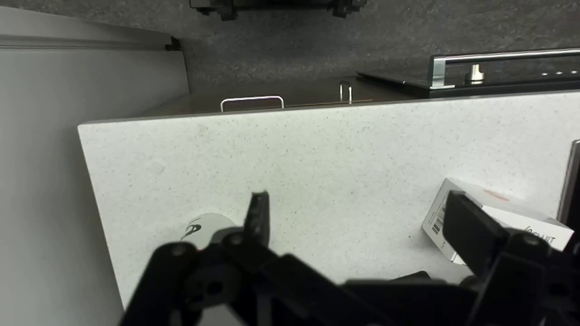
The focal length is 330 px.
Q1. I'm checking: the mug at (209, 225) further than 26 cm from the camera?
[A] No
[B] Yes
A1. [B] Yes

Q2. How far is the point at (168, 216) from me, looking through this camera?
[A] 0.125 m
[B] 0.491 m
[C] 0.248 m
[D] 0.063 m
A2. [B] 0.491 m

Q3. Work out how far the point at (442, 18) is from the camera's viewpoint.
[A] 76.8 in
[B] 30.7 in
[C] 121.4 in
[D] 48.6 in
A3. [D] 48.6 in

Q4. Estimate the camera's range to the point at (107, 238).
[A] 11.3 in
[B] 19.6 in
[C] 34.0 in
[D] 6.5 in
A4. [B] 19.6 in

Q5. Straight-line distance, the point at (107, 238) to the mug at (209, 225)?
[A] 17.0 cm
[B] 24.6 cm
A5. [A] 17.0 cm

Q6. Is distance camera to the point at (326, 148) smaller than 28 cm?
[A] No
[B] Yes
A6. [A] No

